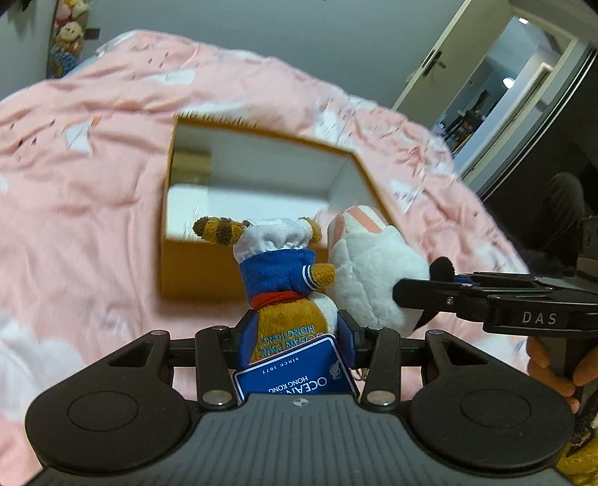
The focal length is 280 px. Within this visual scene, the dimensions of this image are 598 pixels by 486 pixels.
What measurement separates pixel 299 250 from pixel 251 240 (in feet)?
0.090

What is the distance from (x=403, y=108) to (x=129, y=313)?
230.3 cm

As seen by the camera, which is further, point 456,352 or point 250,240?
point 250,240

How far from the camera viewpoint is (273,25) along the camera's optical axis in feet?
4.750

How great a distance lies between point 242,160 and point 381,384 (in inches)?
16.10

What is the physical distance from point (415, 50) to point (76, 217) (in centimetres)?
238.0

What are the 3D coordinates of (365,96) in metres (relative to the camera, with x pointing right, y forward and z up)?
(0.525, 1.963, 1.233)

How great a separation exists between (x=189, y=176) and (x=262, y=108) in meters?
0.268

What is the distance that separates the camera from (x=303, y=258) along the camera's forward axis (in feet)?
0.504

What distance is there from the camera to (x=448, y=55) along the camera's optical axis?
1533 millimetres

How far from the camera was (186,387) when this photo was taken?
0.237 m

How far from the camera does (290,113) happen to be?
55.8 centimetres

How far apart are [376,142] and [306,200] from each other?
0.522 metres

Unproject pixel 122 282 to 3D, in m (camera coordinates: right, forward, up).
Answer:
(-0.190, 0.254, -0.035)

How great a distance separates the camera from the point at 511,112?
227.2cm

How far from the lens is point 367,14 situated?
143.0cm

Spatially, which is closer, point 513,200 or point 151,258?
point 151,258

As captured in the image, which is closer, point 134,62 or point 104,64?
point 104,64

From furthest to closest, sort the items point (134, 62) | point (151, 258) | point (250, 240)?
point (134, 62), point (151, 258), point (250, 240)

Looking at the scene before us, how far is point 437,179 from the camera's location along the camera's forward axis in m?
0.771

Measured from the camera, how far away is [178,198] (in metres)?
0.348

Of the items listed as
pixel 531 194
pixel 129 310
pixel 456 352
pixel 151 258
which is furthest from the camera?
pixel 531 194

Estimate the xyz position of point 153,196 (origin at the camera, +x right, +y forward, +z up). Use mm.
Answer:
(-210, 354, 76)
